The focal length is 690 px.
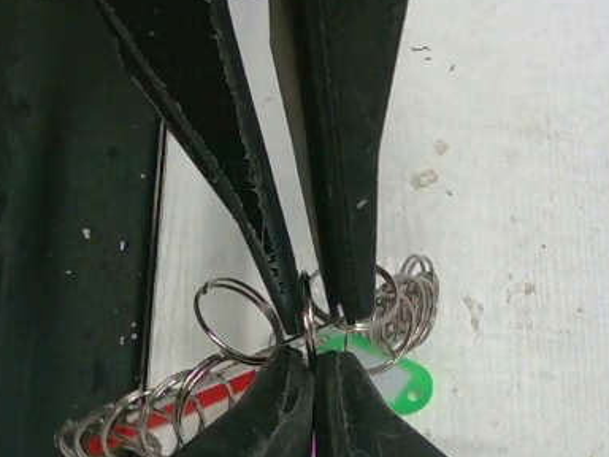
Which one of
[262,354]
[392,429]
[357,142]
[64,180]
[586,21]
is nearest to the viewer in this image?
[392,429]

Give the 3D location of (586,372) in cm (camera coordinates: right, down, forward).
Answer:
(11.4, 5.8, 27.1)

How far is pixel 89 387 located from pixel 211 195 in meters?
0.089

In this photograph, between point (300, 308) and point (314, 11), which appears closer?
point (314, 11)

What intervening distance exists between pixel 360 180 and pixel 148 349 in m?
0.165

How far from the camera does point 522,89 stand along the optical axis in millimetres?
310

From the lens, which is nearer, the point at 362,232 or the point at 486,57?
the point at 362,232

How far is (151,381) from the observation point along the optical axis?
25.9 centimetres

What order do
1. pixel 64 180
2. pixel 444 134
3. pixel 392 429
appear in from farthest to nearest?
pixel 444 134, pixel 64 180, pixel 392 429

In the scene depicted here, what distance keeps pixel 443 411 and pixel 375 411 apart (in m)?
0.171

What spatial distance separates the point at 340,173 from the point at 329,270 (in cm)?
2.2

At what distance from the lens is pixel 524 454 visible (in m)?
0.259

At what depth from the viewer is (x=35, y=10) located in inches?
11.85

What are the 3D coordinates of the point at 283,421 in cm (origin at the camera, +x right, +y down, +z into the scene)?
(-0.3, 2.8, 10.0)

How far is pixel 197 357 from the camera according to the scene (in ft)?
0.863

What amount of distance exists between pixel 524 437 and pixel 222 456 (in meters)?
0.207

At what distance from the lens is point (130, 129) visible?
0.949 feet

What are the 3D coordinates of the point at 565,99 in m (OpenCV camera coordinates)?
(0.118, -0.058, 0.310)

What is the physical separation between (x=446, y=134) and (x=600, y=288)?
9.2 cm

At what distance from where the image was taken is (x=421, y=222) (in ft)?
0.939

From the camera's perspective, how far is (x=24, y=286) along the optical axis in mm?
265

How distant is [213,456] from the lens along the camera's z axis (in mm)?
86
